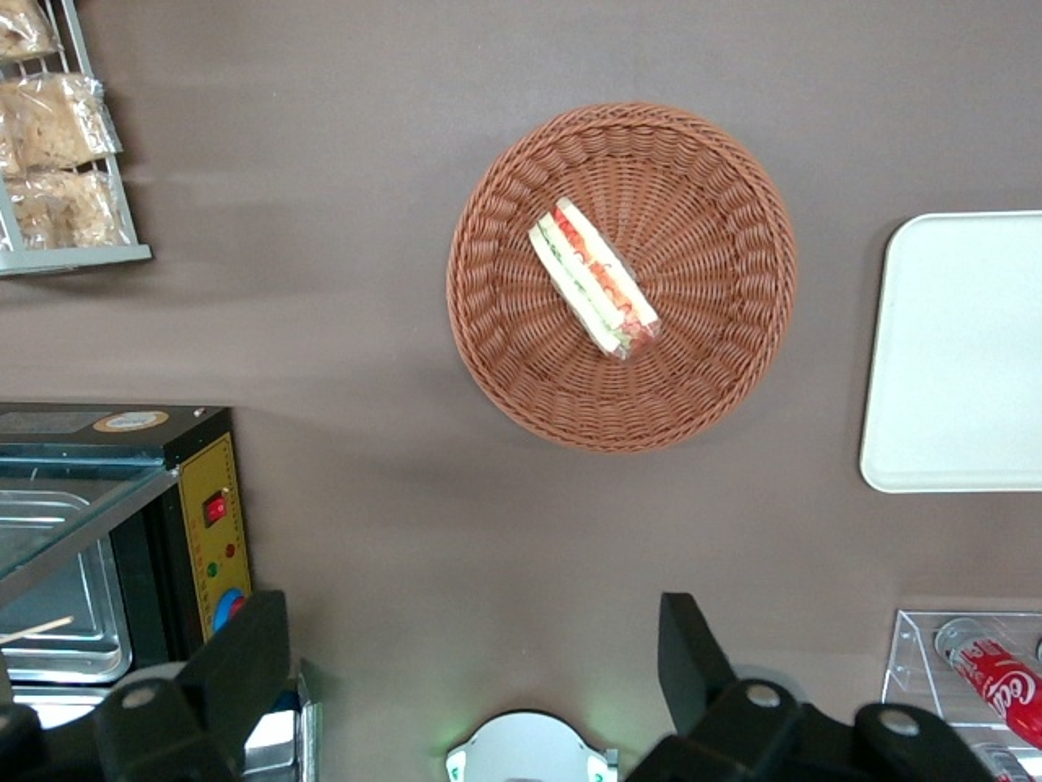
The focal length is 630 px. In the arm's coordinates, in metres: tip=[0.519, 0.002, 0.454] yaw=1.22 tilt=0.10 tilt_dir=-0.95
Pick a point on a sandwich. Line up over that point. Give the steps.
Sandwich: at (593, 282)
Where the gripper would land: (536, 338)
Gap right in the image ≈ 0.047 m
Gap up in the image ≈ 0.057 m
Image right, in the arm's axes = (cos(yaw), sin(yaw)) = (cos(1.22), sin(1.22)) = (0.344, 0.939)
Image up, in the arm's axes = (-sin(yaw), cos(yaw)) = (-0.939, 0.344)
Move = gap right * image right + gap up * image up = 0.047 * (0.344, 0.939) + 0.057 * (-0.939, 0.344) = (-0.037, 0.064) m
New position = tip + move = (0.519, 0.002) + (-0.037, 0.064) = (0.482, 0.066) m
Length of the move = sqrt((-0.037)^2 + 0.064^2) = 0.074 m
Lined up before the move (within 0.02 m)? 0.074 >= 0.02, so no
